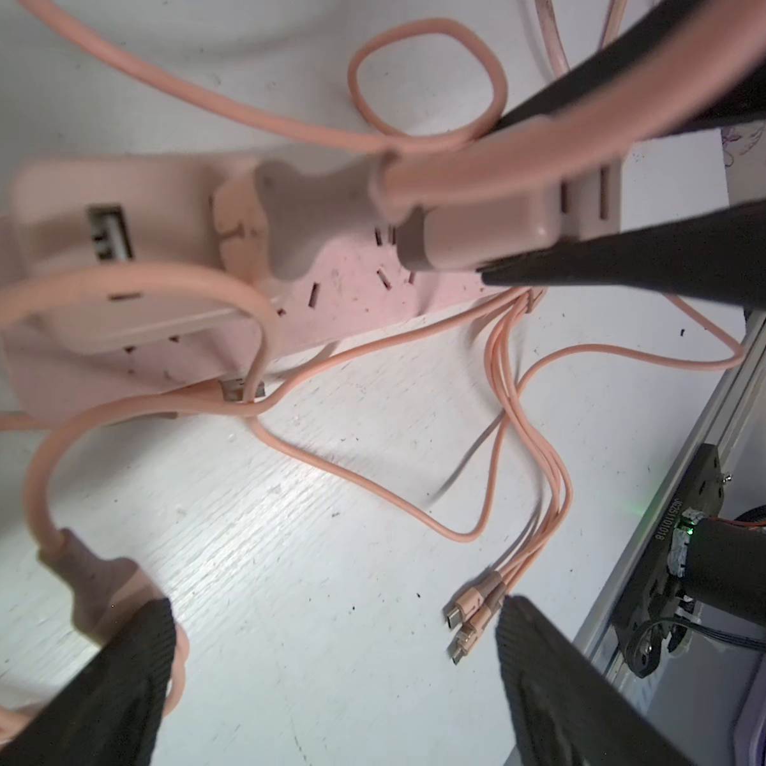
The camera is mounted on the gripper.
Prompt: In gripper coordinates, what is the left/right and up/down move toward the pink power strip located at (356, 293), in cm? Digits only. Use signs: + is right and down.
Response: 0.6, -4.7

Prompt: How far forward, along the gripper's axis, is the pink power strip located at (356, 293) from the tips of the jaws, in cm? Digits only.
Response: 7.5

